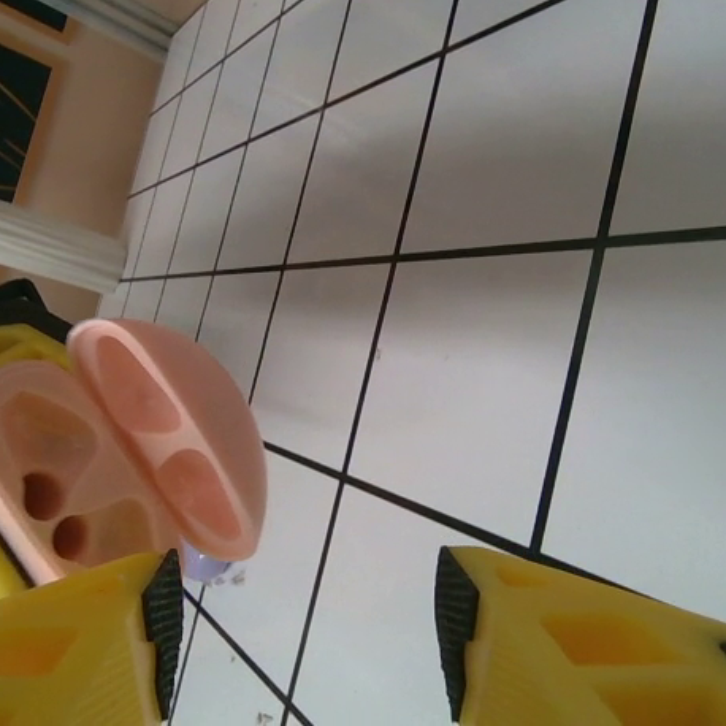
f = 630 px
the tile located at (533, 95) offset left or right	8.8cm right
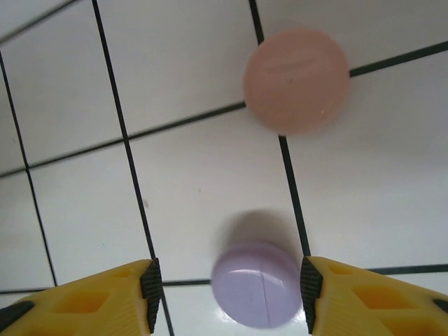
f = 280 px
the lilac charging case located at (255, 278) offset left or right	1.5cm right
